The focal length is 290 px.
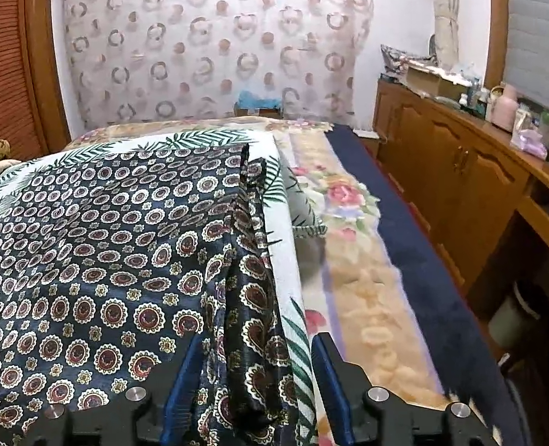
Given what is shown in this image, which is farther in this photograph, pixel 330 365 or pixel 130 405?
pixel 330 365

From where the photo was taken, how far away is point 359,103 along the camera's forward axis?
78.63 inches

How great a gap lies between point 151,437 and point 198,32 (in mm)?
2156

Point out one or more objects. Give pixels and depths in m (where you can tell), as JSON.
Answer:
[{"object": "floral blanket", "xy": [357, 284]}, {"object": "wooden sideboard", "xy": [469, 158], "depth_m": 1.047}]

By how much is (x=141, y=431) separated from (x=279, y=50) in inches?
83.23

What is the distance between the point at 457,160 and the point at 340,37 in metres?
1.187

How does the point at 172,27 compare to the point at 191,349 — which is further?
the point at 172,27

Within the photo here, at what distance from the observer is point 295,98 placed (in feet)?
6.377

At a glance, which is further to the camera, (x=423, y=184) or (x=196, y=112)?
(x=196, y=112)

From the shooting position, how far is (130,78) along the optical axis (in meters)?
1.761

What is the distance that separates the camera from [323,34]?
167.3cm

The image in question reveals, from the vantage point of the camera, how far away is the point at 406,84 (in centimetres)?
151.7

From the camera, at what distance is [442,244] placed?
1.282 m

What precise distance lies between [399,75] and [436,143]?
0.633 m

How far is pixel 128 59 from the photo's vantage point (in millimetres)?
1673

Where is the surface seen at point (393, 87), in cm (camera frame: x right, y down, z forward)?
(79.1, -92.6, 168.0)

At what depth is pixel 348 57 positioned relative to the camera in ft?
5.790

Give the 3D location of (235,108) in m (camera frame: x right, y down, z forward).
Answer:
(-0.260, -0.822, 1.946)
